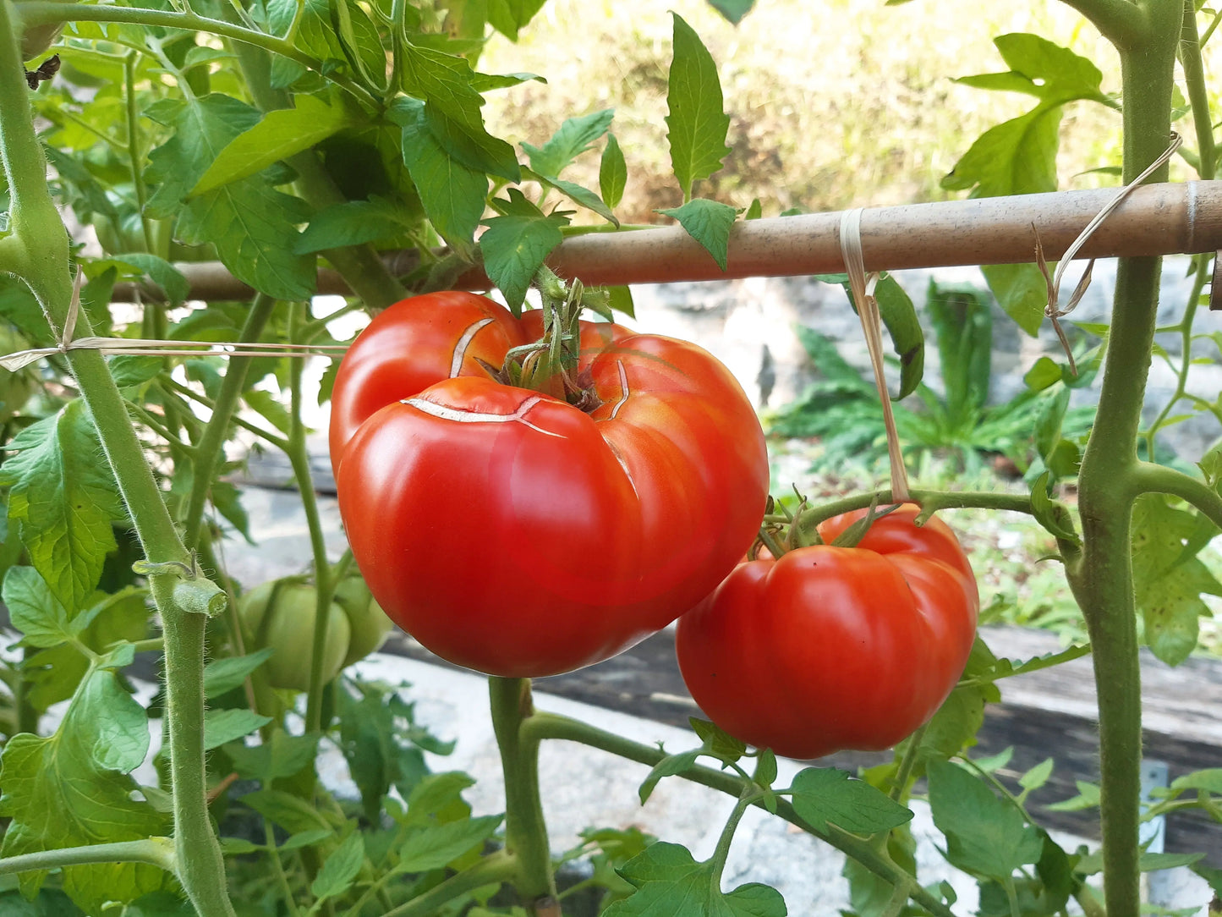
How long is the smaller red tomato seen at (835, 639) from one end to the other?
92 millimetres
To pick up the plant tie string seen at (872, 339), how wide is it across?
5 millimetres
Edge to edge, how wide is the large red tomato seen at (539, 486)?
112 millimetres
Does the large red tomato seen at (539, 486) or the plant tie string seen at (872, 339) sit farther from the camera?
the plant tie string
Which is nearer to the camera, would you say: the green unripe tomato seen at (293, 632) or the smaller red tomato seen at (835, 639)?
the smaller red tomato
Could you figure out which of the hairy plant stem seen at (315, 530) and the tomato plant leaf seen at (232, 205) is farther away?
the hairy plant stem
